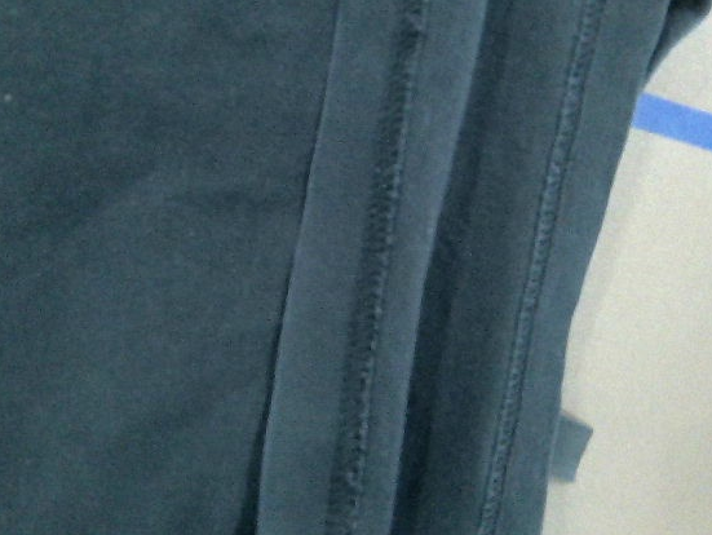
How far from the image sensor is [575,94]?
149 mm

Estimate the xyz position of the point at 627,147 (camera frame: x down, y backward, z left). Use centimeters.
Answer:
(-3.3, -16.7, -7.5)

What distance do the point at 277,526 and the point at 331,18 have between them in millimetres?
118

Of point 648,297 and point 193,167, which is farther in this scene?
point 648,297

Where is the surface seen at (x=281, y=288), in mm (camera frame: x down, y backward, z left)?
(5, -140, 18)

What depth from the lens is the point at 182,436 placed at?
0.449 ft

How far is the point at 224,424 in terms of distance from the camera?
0.14 metres

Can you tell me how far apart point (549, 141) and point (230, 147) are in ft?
0.26

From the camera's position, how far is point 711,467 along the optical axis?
17.6cm

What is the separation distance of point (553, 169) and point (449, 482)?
0.267 ft

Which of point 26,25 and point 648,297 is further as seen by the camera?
point 648,297

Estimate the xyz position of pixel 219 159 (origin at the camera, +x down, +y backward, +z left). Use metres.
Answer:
(-0.025, -0.136, 0.031)

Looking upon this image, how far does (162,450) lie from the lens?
5.35 inches

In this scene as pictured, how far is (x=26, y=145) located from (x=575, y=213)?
129 millimetres

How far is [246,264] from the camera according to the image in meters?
0.14

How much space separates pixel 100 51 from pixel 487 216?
9.7cm

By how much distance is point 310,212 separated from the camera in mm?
139

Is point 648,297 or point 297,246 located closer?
point 297,246

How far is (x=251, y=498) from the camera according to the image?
0.460 ft

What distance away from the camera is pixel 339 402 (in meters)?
0.14

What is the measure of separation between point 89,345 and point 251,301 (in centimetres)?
3.7
